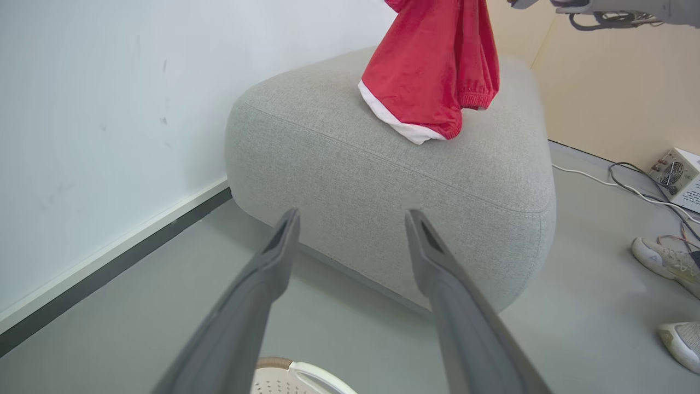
From where the camera stands, is point 616,127 or the white wall @ 82,109 closer? Reply in plain English.
Between point 616,127 and the white wall @ 82,109, the lens is nearest to the white wall @ 82,109.

From where the camera stands, is point 607,190 or the seat @ 383,164 closer? Reply in plain English.
Between point 607,190 and the seat @ 383,164, the lens is nearest to the seat @ 383,164.

From where the camera stands, is point 425,81 or point 165,256 closer? Reply in plain English.
Between point 425,81 and point 165,256, the lens is nearest to point 425,81.

From where the camera stands, is point 99,284 or point 423,184 closer? Reply in plain English.
Between point 99,284 and point 423,184, the lens is nearest to point 423,184.

Estimate depth: point 612,96. Reply in plain English.
Relative to the camera, point 612,96 sits at a depth of 1.034 metres.

In the actual world, the seat @ 383,164 is how far from the white wall @ 82,109? Reply in plain English.
The Euclidean distance from the seat @ 383,164 to the white wall @ 82,109 measures 0.425 metres.

Kindly provide the distance between point 616,127 and point 165,256. Reply in plain English.
Going straight from point 616,127 to point 165,256 covers 1.680 metres.

